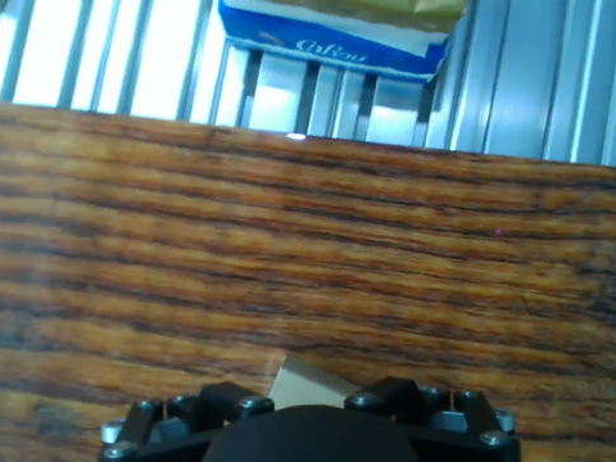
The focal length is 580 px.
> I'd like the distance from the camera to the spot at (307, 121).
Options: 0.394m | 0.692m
0.394m
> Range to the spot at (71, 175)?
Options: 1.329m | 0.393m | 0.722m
0.393m
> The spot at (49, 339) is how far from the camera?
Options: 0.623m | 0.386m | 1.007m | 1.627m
0.386m
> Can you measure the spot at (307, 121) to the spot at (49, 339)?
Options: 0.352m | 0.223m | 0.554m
0.223m
